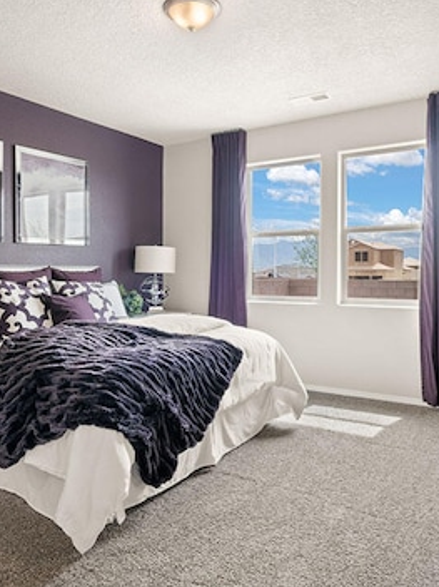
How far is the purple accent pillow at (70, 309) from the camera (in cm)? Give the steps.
Opposite edges: (48, 309), (92, 306)
Actual span ≈ 29.1 cm
Apparent span = √((92 − 48)² + (309 − 306)²) = 44 px
Focal length ≈ 520 px
Distance from the camera = focal length × actual span / apparent span = 520 × 29.1 / 44 = 343.9 cm
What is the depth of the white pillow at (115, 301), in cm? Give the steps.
Opposite edges: (108, 281), (120, 319)
Actual span ≈ 31.2 cm
Apparent span = √((120 − 108)² + (319 − 281)²) = 40 px
Distance from the camera = focal length × actual span / apparent span = 520 × 31.2 / 40 = 405.6 cm
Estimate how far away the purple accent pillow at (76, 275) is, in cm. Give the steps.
Opposite edges: (50, 274), (102, 274)
Actual span ≈ 41.9 cm
Apparent span = 102 − 50 = 52 px
Distance from the camera = focal length × actual span / apparent span = 520 × 41.9 / 52 = 419.0 cm
